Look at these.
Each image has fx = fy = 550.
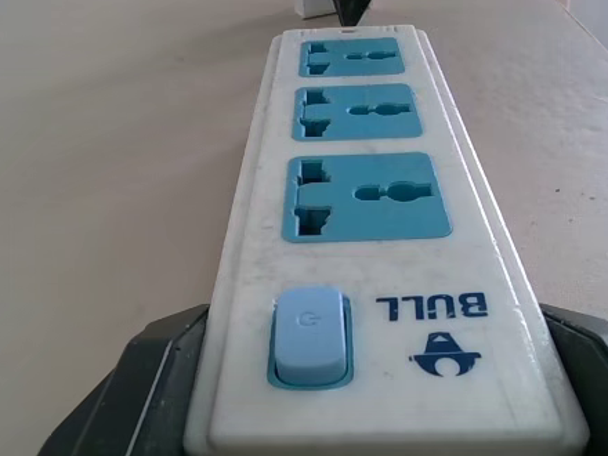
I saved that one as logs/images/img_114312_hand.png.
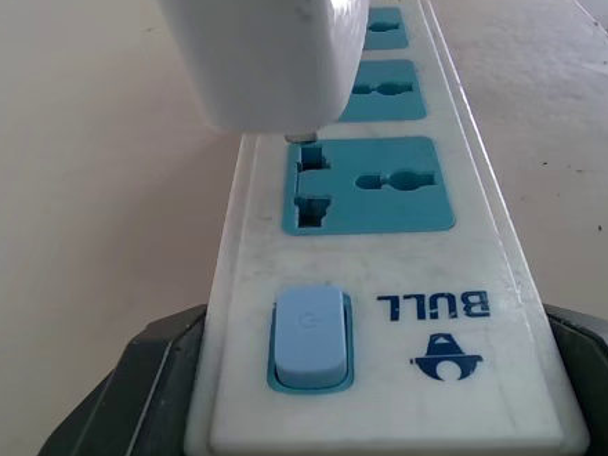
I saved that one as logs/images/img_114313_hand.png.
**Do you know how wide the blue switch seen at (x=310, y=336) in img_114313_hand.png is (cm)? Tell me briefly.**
Just about 1.1 centimeters.

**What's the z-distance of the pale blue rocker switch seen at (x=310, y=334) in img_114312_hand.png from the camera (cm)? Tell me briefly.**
About 8.3 centimeters from the camera.

